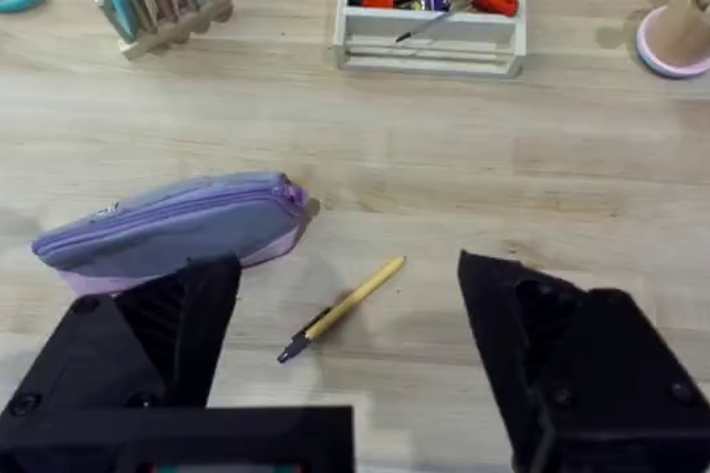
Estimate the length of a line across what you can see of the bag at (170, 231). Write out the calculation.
Real span ≈ 21.9 cm
Edges: (39, 257), (308, 205)
Span in pixels = √((308 - 39)² + (257 - 205)²) = 274 px
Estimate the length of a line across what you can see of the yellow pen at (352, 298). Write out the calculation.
Real span ≈ 14.6 cm
Edges: (277, 360), (402, 257)
Span in pixels = √((402 - 277)² + (360 - 257)²) = 162 px
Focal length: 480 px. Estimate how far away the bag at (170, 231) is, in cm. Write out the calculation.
Distance from the camera = focal length · real span / span in pixels = 480 · 21.9 / 274 = 38.4 cm
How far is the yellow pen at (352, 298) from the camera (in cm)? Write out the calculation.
Distance from the camera = focal length · real span / span in pixels = 480 · 14.6 / 162 = 43.3 cm
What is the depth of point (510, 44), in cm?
47.1
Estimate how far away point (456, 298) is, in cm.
44.1
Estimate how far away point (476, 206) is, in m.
0.461
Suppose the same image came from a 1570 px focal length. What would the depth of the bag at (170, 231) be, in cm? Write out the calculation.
Distance from the camera = focal length · real span / span in pixels = 1570 · 21.9 / 274 = 125.5 cm
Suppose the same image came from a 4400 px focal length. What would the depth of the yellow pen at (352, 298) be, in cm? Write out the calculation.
Distance from the camera = focal length · real span / span in pixels = 4400 · 14.6 / 162 = 396.5 cm
